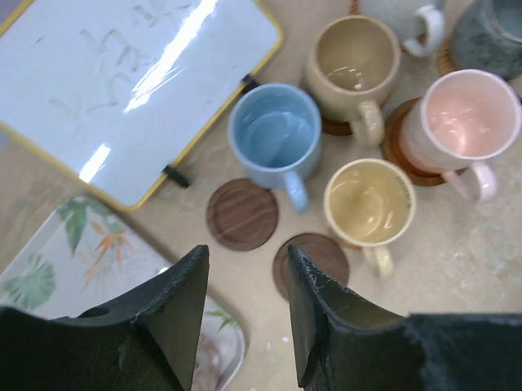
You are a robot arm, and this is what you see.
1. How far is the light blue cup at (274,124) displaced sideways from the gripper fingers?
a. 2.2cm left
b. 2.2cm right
b
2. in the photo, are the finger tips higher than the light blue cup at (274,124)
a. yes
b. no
b
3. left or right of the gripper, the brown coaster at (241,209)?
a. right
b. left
b
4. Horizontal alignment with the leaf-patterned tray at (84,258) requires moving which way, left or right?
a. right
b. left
b
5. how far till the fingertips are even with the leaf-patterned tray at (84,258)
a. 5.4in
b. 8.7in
a
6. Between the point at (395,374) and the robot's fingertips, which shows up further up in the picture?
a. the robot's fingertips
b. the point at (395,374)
a
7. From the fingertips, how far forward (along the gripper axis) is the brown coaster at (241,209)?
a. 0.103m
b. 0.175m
b
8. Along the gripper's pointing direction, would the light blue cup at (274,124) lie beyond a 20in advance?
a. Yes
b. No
b
